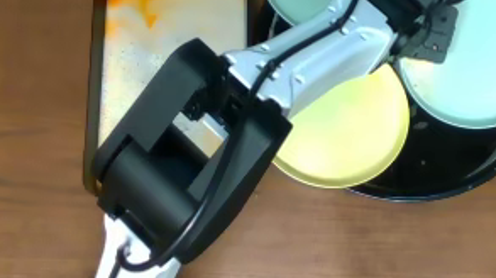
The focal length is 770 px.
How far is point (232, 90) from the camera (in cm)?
51.1
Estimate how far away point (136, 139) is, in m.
0.505
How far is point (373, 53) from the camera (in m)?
0.625
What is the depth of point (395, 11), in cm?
65.2
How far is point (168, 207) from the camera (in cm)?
49.7
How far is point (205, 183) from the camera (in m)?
0.489
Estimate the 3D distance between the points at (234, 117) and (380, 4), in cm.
18.9
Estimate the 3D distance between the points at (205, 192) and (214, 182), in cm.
0.9
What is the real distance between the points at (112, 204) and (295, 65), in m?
0.157
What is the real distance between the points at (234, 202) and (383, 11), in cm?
22.1
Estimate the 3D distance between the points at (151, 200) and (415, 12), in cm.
28.3
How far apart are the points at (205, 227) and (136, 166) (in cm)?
6.2
